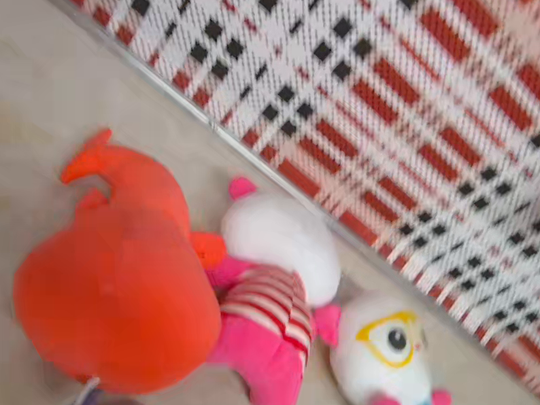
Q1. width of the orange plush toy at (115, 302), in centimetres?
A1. 10.9 centimetres

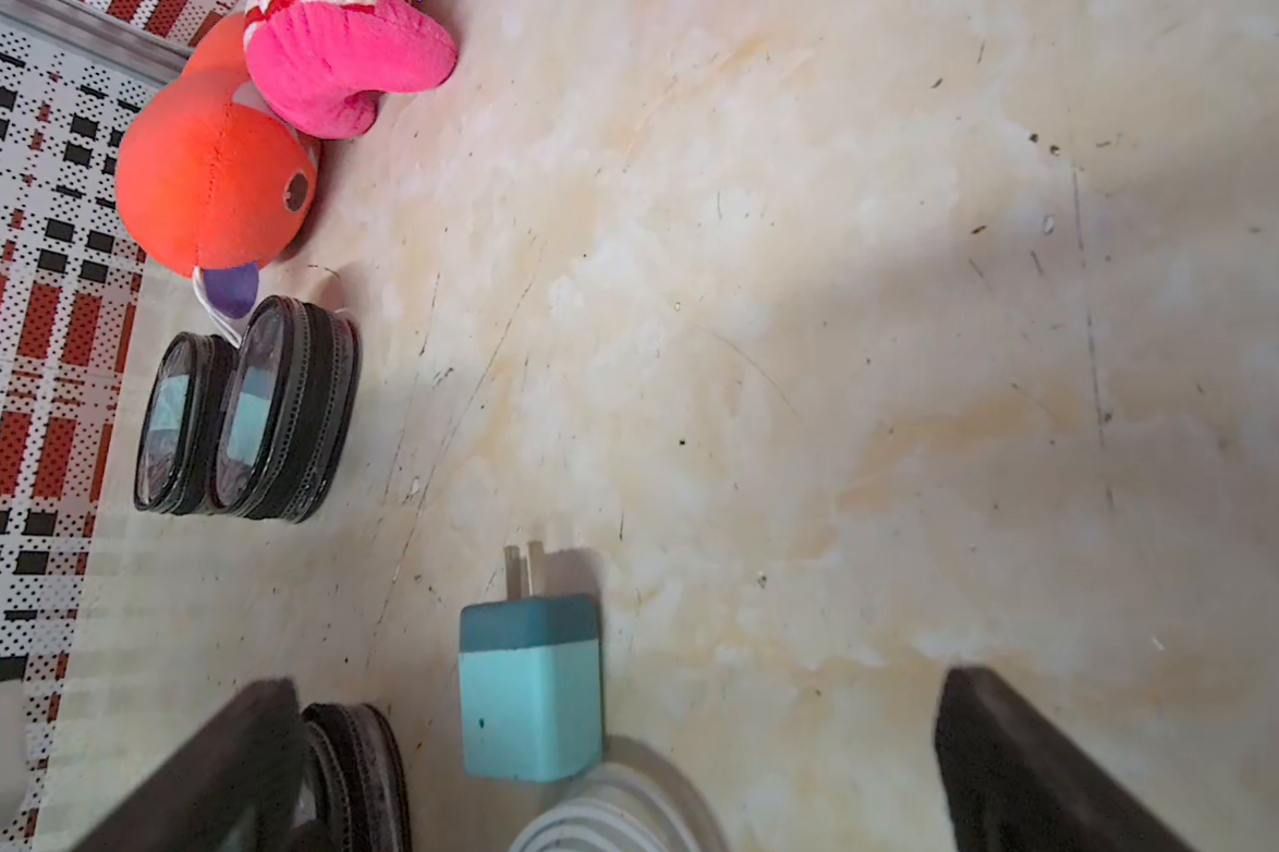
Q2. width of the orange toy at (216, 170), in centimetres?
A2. 9.7 centimetres

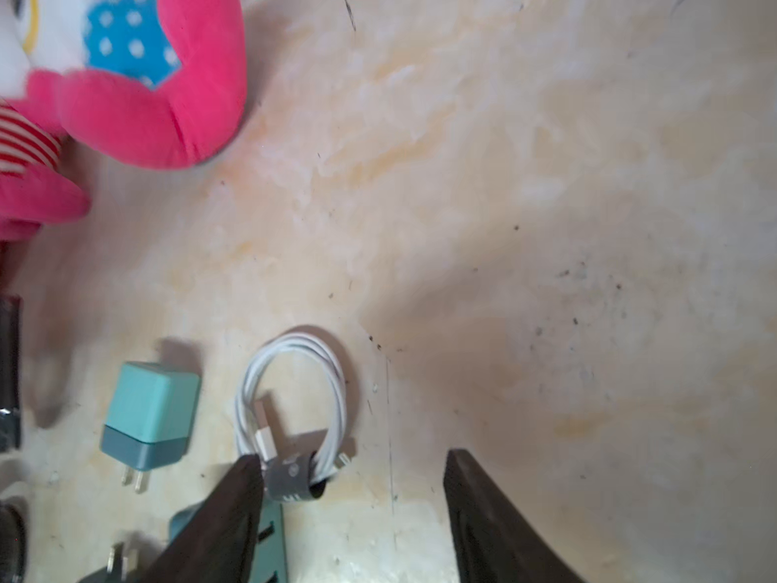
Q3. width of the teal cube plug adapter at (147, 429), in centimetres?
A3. 4.5 centimetres

